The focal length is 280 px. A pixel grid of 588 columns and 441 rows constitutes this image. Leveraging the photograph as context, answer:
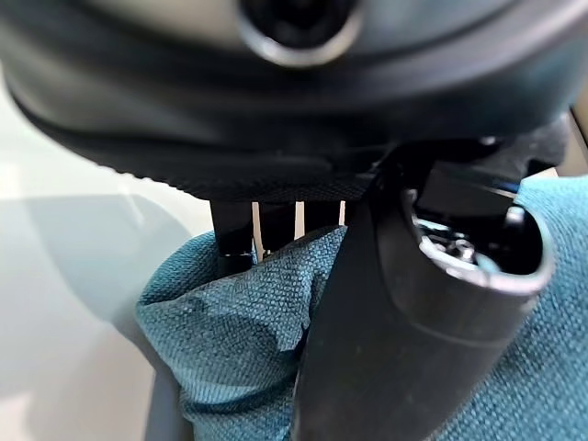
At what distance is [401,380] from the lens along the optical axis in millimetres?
70

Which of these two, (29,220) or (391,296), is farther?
(29,220)

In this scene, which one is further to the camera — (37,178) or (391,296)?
(37,178)

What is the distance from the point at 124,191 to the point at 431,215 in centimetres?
16.4

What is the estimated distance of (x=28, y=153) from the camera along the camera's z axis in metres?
0.127

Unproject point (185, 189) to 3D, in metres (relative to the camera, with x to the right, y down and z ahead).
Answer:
(-0.031, -0.010, 0.070)

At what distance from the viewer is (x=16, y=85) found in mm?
50

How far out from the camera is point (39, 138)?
132 millimetres

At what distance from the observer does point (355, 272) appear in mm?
72

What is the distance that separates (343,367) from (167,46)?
0.272ft

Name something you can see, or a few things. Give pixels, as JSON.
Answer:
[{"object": "teal cushion", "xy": [249, 349]}]

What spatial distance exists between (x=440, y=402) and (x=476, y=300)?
0.035 m

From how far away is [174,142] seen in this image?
0.053 m

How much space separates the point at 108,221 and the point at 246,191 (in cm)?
11.3

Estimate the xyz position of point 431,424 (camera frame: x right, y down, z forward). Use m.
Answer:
(0.034, 0.054, 0.077)

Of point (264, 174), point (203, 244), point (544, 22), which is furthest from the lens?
point (203, 244)

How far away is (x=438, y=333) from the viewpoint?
0.061 metres

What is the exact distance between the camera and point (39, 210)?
4.93 inches
